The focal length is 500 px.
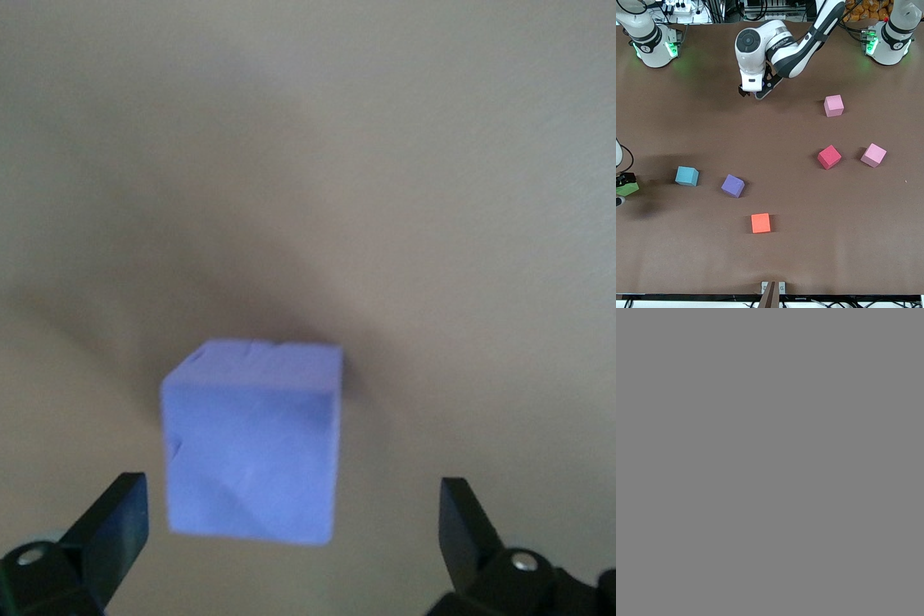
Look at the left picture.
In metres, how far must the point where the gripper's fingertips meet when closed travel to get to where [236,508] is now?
0.03

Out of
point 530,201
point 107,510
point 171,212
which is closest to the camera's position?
point 107,510

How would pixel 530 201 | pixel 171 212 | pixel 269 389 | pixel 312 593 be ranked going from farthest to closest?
pixel 312 593
pixel 171 212
pixel 530 201
pixel 269 389

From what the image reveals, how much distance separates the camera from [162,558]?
274mm

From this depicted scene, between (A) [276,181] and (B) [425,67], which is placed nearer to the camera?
(B) [425,67]

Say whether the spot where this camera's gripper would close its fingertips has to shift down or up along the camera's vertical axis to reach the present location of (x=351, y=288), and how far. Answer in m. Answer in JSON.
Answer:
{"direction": "up", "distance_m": 0.072}

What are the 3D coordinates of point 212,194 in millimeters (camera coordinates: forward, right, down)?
(210, -40, -47)

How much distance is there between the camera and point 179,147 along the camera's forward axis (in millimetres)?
206

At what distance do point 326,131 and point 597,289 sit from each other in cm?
12.4

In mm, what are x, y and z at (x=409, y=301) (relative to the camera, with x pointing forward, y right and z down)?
(208, 43, -3)

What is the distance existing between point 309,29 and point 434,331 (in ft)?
0.42

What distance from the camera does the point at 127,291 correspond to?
23.0 cm

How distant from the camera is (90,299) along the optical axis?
23.4 centimetres

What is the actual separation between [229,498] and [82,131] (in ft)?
0.53

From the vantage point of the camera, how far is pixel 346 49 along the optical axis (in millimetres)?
184

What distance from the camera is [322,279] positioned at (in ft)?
0.69

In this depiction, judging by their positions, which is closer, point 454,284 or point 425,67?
point 425,67

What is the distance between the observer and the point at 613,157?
178mm

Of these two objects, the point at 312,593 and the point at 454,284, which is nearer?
the point at 454,284

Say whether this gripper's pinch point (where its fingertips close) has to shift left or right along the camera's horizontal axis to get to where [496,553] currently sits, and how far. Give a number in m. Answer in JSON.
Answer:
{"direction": "right", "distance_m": 0.047}

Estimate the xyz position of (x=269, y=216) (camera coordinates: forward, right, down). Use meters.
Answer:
(0.208, -0.016, -0.038)

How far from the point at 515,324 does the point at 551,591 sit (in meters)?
0.12

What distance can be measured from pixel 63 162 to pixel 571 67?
0.20 metres

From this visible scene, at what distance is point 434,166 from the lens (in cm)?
19.1

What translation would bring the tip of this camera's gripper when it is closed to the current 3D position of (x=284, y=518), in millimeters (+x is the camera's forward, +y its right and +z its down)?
(11, -4, 10)

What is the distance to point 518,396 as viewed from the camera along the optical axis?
0.695 feet
